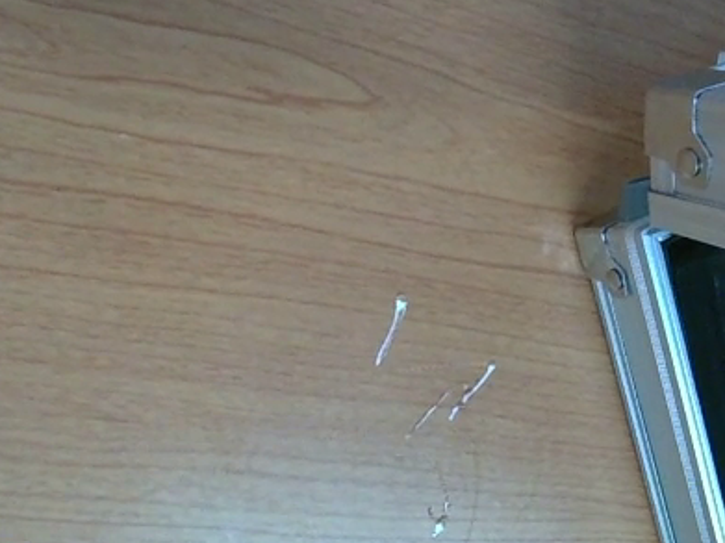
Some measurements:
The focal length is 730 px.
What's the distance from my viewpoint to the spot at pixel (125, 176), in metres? 0.169 m
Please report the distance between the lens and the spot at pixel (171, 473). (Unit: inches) 7.0 in
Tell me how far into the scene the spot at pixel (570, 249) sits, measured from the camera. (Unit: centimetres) 20.2 cm
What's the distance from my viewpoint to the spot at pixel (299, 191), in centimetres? 18.0 cm
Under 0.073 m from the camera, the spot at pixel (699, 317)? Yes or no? no
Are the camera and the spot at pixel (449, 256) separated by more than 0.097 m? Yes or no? yes
